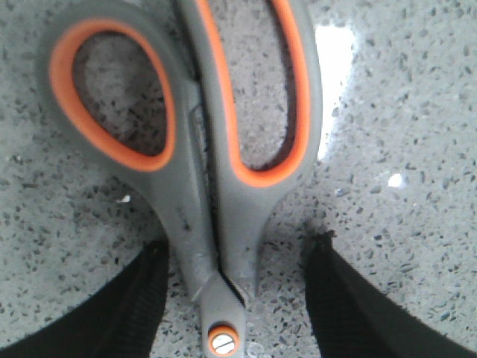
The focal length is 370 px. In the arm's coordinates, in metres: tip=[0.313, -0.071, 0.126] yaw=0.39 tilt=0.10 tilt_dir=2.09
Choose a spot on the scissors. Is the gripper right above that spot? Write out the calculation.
Scissors: pixel (219, 271)
Where the gripper would land: (237, 268)
Error right in the picture ≈ -0.006 m
Error up in the picture ≈ -0.001 m
Picture right, in the arm's axes = (cos(yaw), sin(yaw)) = (cos(0.39), sin(0.39)) = (0.925, 0.380)
Picture up, in the arm's axes = (-sin(yaw), cos(yaw)) = (-0.380, 0.925)
Move = error right * picture right + error up * picture up = -0.006 * (0.925, 0.380) + (-0.001) * (-0.380, 0.925) = (-0.005, -0.003) m
Target = tip + move = (0.313, -0.071) + (-0.005, -0.003) = (0.308, -0.074) m
Distance to move = sqrt((-0.005)^2 + (-0.003)^2) = 0.006 m
Lined up (within 0.02 m)? 0.006 < 0.02, so yes
